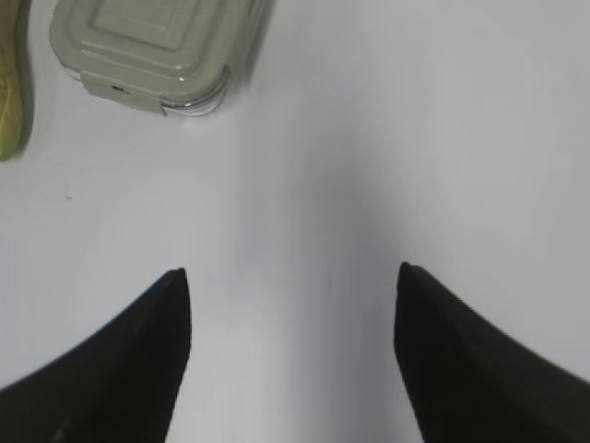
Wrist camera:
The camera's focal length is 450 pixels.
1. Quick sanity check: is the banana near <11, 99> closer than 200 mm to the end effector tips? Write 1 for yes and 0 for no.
0
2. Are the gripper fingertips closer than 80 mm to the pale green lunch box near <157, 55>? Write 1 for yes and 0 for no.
0
